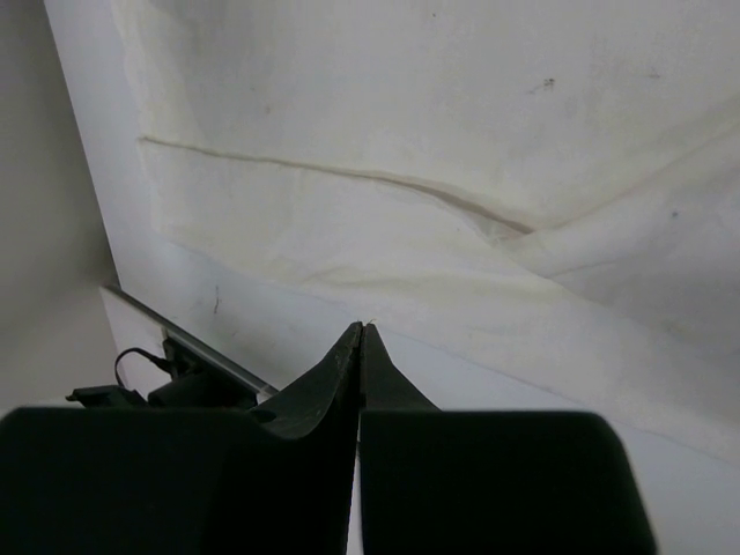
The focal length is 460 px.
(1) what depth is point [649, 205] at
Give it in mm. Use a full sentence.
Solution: Measured from the camera, point [649, 205] is 173 mm away.
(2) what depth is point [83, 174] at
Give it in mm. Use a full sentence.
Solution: Measured from the camera, point [83, 174] is 625 mm away.
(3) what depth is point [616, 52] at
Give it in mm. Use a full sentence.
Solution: Measured from the camera, point [616, 52] is 177 mm away.
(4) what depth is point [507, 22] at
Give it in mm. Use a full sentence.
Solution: Measured from the camera, point [507, 22] is 199 mm away.
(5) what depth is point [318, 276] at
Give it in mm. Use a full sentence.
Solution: Measured from the camera, point [318, 276] is 343 mm away.
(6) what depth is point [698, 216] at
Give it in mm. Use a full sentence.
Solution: Measured from the camera, point [698, 216] is 169 mm away.
